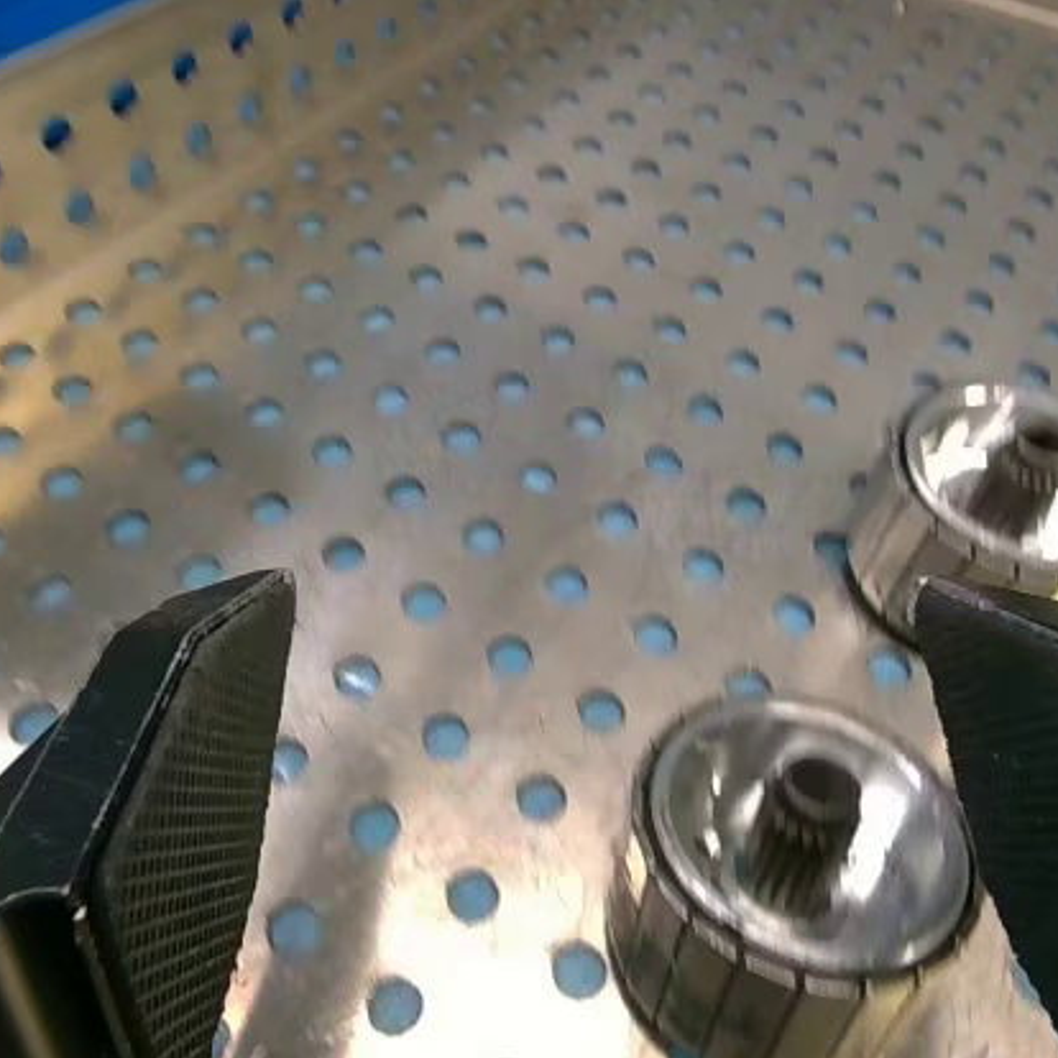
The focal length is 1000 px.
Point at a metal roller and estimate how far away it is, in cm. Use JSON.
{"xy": [796, 877], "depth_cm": 10.2}
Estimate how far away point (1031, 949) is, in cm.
8.0
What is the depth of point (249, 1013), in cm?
11.6
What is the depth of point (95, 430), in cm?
17.2
